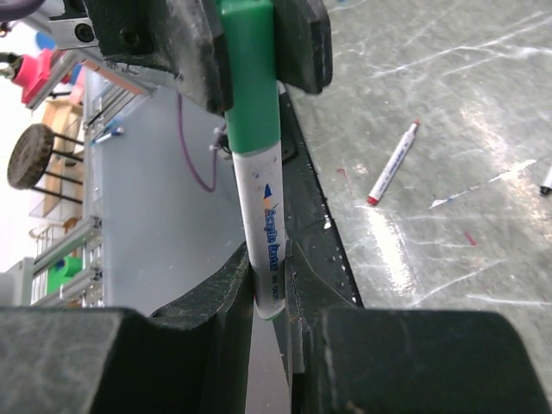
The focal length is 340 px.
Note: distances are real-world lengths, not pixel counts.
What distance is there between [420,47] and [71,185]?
2.023 m

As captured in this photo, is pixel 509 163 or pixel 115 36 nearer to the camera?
pixel 115 36

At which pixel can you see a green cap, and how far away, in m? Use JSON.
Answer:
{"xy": [248, 78], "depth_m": 0.071}

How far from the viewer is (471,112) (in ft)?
1.213

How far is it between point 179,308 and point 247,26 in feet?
0.196

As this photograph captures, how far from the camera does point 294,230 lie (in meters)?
0.456

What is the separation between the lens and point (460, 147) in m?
0.367

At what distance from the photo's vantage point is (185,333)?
44 millimetres

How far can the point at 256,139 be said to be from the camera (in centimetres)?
8.6

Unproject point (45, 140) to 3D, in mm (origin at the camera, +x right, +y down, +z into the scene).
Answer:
(-1073, -295, 1516)

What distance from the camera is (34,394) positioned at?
2.9 centimetres

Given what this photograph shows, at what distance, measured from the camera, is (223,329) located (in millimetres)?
66

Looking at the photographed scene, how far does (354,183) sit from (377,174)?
31 millimetres

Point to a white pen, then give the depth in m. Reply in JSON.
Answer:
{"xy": [263, 216], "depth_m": 0.109}

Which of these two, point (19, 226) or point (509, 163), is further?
point (19, 226)

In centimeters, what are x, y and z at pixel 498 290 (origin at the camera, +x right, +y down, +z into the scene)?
(20.3, 8.0, 31.5)

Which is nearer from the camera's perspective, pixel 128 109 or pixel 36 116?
pixel 128 109

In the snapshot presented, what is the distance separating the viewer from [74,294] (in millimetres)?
700

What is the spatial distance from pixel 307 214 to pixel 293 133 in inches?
5.11
